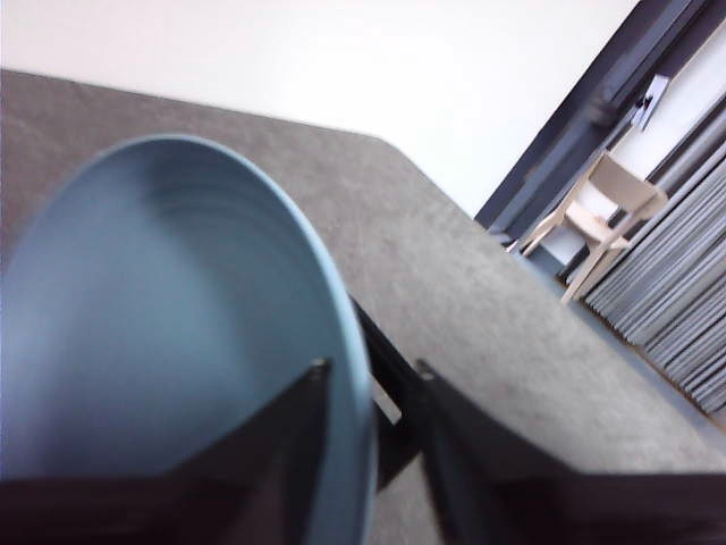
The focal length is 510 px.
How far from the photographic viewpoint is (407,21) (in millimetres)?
755

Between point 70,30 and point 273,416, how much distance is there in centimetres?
54.8

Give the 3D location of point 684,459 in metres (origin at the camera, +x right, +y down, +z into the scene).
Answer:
(0.368, 0.219, 0.608)

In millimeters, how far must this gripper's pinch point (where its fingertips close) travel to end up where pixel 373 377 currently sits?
205

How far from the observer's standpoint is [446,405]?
0.338 feet

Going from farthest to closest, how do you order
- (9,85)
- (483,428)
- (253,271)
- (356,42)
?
(356,42) → (9,85) → (253,271) → (483,428)

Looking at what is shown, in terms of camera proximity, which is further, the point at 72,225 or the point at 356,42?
the point at 356,42

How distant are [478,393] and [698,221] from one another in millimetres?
2507

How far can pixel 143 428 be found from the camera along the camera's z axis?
0.579ft

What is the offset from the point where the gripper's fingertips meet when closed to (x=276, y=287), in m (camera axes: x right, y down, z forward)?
(-0.032, -0.022, 0.039)

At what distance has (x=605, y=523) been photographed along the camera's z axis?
0.052 meters

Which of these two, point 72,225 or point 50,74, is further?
point 50,74

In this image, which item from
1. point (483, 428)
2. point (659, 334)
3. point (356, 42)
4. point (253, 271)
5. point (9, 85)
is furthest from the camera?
point (659, 334)

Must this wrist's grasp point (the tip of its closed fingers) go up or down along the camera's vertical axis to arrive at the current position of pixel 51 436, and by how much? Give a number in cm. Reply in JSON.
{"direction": "down", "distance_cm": 3.1}

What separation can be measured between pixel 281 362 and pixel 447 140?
97.3cm

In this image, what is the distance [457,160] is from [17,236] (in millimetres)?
955

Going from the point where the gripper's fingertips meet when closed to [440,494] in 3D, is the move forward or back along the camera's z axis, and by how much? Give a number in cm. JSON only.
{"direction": "back", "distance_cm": 2.9}

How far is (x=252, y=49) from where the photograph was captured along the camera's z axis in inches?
24.74

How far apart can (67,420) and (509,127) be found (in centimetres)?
118.8

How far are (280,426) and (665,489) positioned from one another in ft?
0.206

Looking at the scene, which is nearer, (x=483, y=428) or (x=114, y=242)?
(x=483, y=428)

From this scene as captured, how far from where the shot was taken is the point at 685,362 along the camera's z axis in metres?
2.660

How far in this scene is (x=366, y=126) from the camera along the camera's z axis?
0.870 m

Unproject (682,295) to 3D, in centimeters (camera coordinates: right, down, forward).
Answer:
(155.6, 11.4, 259.5)

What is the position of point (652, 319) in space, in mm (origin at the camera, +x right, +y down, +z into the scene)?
(1468, 243, 2704)

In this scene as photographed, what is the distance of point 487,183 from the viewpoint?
1369 millimetres

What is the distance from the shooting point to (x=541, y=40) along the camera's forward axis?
102.7 centimetres
